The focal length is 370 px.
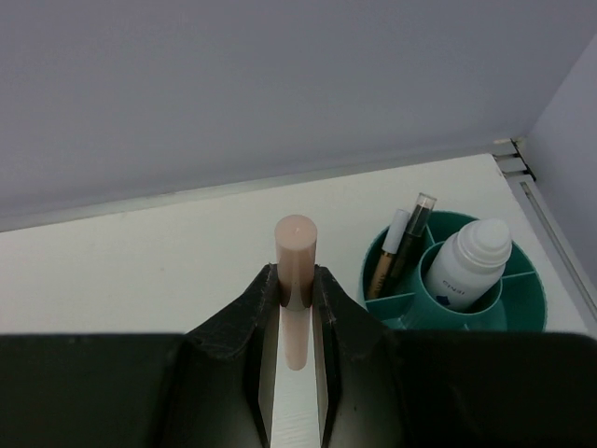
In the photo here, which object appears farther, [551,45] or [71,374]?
[551,45]

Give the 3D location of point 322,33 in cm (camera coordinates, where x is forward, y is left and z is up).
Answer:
(33.8, -2.5, 17.5)

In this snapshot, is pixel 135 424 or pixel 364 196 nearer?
pixel 135 424

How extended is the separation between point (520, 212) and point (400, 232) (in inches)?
8.19

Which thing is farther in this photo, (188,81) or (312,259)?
(188,81)

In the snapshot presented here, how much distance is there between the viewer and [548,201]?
1.542ft

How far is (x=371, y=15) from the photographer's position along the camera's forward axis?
0.330m

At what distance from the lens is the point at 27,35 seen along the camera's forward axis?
0.302 m

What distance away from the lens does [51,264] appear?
44.4cm

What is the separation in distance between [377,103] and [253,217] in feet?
0.657

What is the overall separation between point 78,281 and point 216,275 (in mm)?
166

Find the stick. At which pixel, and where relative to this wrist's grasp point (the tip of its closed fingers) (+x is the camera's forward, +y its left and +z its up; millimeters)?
(296, 244), offset (-34, 0, 14)

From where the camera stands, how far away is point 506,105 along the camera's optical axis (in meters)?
0.453

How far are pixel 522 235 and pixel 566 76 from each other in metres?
0.195

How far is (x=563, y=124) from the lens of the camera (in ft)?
1.450

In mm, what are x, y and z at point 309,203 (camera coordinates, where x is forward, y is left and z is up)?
(462, -17, 24)

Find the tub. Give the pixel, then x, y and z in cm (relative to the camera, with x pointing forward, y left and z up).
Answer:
(526, 302), at (31.1, -19.8, -6.9)

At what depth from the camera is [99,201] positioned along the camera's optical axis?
1.615 ft

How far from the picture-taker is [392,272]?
338 millimetres
